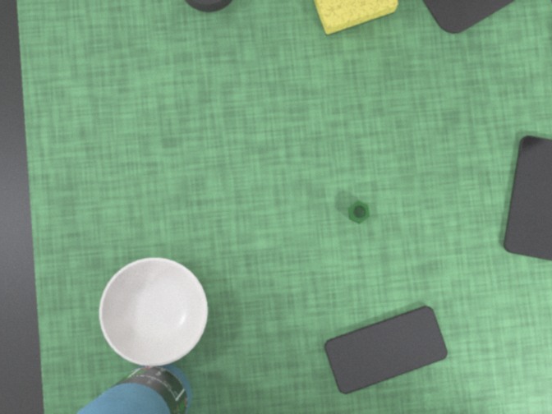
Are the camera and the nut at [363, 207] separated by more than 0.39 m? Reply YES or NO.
YES
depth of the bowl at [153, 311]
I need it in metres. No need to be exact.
About 0.86 m
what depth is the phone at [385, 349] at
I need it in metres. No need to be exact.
About 0.85 m
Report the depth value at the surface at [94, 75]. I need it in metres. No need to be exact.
About 0.89 m
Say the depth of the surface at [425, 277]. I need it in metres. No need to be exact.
About 0.86 m
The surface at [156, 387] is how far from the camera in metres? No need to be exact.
About 0.72 m
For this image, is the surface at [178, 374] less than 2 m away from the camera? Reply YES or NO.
YES
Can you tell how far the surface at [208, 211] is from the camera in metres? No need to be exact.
About 0.87 m
